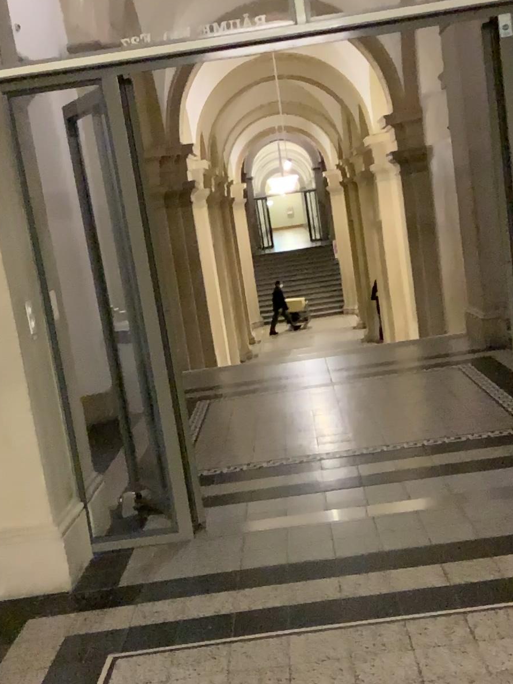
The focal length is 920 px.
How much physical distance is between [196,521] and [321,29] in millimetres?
2337

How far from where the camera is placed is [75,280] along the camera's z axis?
4769mm

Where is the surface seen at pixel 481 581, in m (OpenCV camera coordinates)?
(0.82, 0.88, 3.32)

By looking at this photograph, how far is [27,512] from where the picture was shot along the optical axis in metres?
3.88

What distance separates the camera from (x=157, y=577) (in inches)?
152

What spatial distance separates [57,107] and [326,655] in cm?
281

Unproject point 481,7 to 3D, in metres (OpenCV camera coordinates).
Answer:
(0.95, -1.41, 3.88)

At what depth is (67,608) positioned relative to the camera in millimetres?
3657

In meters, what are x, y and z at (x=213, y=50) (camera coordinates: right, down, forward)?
(-0.18, -1.25, 3.95)

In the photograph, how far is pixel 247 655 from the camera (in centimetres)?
304

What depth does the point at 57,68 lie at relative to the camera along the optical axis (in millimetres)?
3947

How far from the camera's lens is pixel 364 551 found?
3.79 metres

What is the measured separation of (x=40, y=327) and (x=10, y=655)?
4.55 feet

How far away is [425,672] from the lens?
2.76m

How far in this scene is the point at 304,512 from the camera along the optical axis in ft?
14.4
